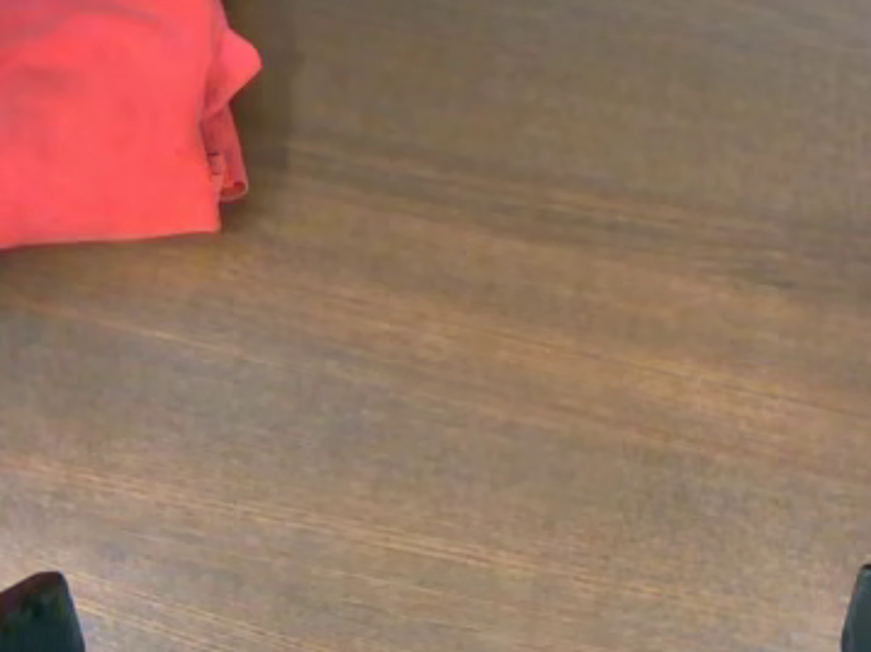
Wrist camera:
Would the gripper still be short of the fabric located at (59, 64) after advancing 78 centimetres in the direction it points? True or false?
False
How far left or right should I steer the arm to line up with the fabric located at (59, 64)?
7.8 inches to the left, approximately.
